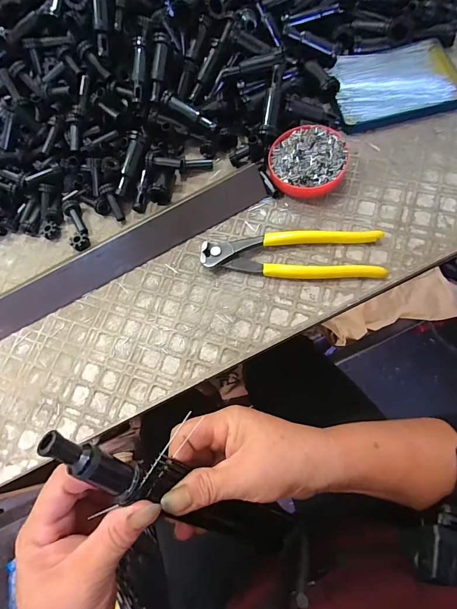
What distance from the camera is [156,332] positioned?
321 millimetres

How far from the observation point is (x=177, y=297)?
33.1cm

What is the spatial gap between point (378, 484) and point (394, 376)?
2.988 feet

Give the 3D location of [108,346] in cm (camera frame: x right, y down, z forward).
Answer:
(-11.5, 4.0, 32.4)

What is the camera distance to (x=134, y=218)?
37.5cm

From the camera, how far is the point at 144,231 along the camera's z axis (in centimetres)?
34.3

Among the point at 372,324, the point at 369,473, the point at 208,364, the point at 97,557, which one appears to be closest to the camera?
the point at 97,557

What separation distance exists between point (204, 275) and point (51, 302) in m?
0.16

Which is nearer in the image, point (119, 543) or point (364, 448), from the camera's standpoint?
point (119, 543)

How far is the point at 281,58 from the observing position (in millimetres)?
351

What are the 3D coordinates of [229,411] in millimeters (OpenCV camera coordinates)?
(1, 78, 248)

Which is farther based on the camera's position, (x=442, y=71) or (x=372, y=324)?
(x=372, y=324)

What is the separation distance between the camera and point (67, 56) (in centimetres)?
36.6

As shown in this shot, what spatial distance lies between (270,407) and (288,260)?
297mm

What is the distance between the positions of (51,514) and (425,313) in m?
0.96

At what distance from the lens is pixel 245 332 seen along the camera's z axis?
0.31 m

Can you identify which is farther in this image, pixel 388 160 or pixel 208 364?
pixel 388 160

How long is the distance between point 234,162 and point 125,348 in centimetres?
22.6

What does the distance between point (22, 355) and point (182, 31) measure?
39.6cm

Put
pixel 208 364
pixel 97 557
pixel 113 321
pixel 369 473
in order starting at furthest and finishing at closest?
pixel 113 321 → pixel 208 364 → pixel 369 473 → pixel 97 557

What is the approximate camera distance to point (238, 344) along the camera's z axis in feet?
1.00

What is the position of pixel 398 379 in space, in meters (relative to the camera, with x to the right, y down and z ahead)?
(0.519, 0.230, 1.038)

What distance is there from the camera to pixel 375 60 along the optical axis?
0.39 metres
